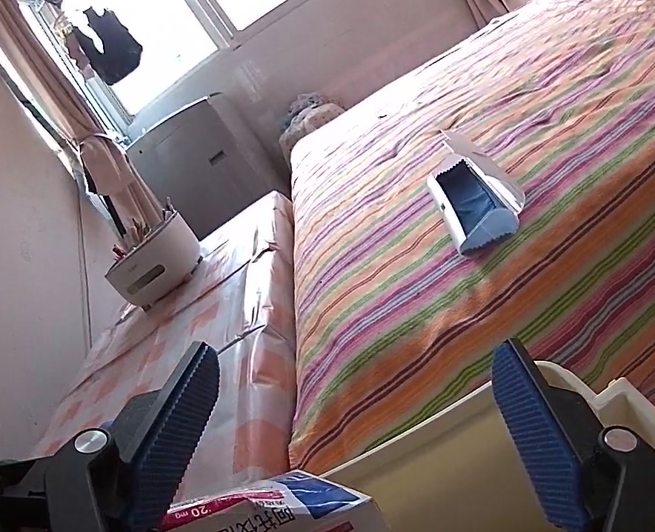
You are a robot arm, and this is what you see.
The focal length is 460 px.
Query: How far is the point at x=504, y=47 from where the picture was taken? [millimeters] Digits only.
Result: 913
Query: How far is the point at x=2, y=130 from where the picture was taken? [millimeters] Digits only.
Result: 1292
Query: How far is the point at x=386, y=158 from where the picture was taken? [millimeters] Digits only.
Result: 728
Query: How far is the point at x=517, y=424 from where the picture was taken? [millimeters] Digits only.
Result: 96
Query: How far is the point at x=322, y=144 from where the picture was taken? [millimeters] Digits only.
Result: 1225
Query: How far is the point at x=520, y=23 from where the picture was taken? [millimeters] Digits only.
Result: 1059
